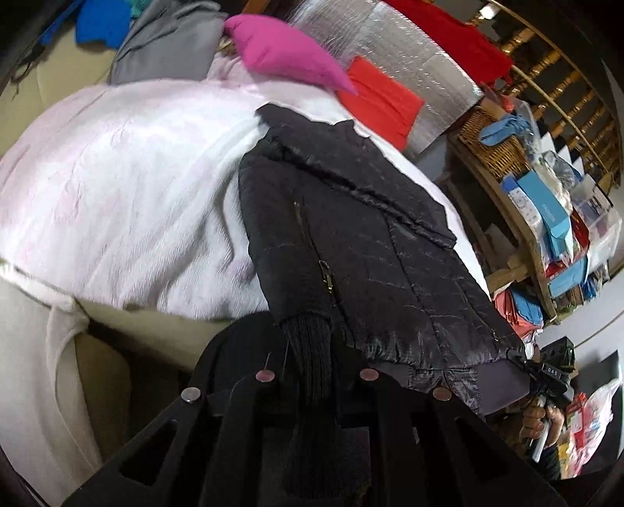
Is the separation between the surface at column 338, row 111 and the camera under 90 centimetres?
yes
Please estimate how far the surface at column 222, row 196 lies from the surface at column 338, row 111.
61.1 centimetres
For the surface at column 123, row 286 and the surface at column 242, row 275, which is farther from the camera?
the surface at column 242, row 275
